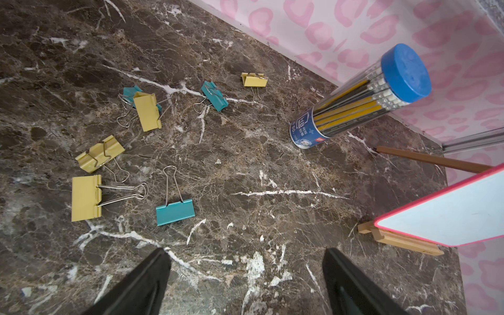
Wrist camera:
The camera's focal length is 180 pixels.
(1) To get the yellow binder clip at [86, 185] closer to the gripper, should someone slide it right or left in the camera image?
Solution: Right.
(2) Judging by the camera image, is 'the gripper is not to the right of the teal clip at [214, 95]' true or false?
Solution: False.
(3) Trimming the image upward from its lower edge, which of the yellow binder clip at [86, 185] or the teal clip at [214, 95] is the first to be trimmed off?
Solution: The yellow binder clip.
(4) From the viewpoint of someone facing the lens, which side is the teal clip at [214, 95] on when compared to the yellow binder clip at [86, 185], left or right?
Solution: Left.
